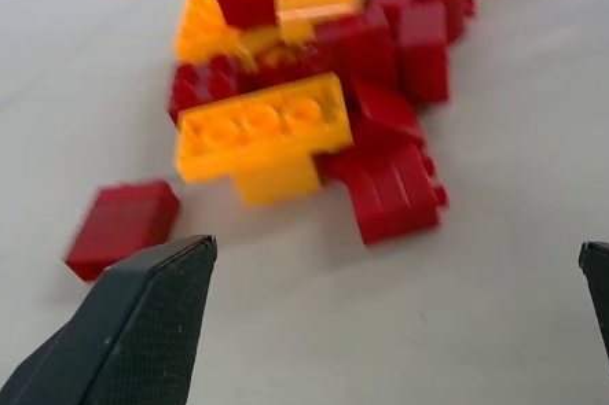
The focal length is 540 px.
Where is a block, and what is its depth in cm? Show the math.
Position in the image: (131, 216)
Endpoints: (69, 250), (172, 193)
Size in pixels = √((172 - 69)² + (250 - 193)²) = 118 px
Real size ≈ 4.1 cm
Depth = focal length × real size / size in pixels = 540 × 4.1 / 118 = 18.8 cm
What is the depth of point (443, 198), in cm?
18.2
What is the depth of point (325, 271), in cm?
18.5
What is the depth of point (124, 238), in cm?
18.6
